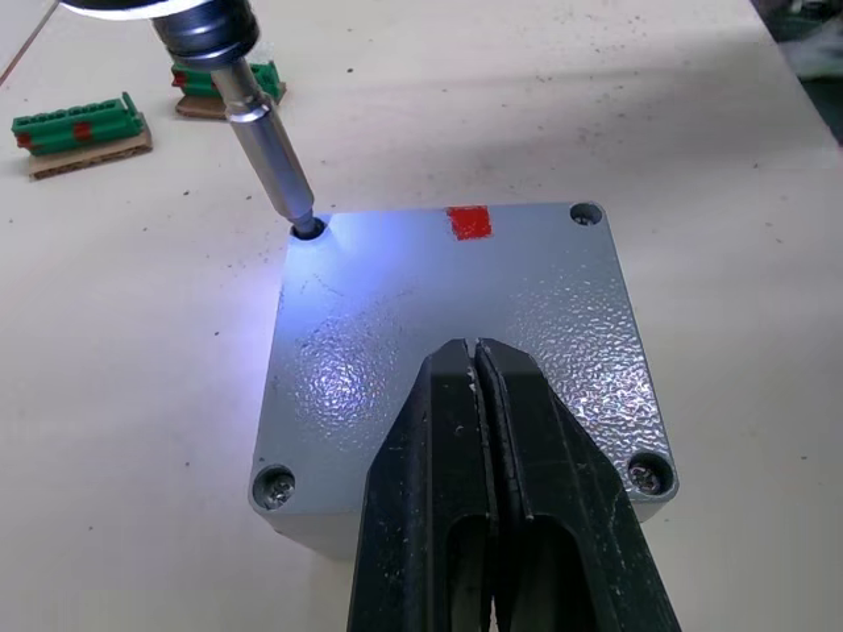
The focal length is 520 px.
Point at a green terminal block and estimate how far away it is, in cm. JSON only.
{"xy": [83, 125], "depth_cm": 20.8}
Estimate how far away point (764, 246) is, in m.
0.180
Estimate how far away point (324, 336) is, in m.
0.108
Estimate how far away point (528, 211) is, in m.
0.124
